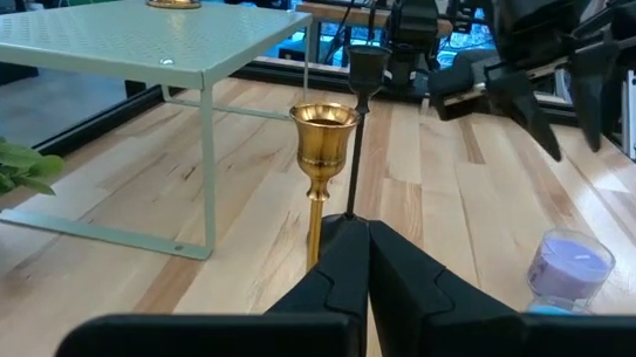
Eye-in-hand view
How far away does the gold holder at pixel (322, 146) sit from the point where this was shot (centimetres)? Format: JSON
=> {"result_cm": 17.5}
camera to the spot at (124, 227) distance pls
In centimetres, please. Format: JSON
=> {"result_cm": 35.0}
What's the range from the camera to the spot at (22, 191) (centimetres)? Format: JSON
=> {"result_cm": 38.5}
Work out how far the spot at (329, 276) is from the camera's viewpoint. In centimetres, please. Format: JSON
=> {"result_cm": 7.1}
Which object, the spot at (200, 295) or the spot at (507, 199), has more distance to the camera? Format: JSON
=> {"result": "spot at (507, 199)"}
Tell me how far into the scene the spot at (173, 280) sits, measured from the camera. In centimetres, please. Format: JSON
=> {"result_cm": 29.9}
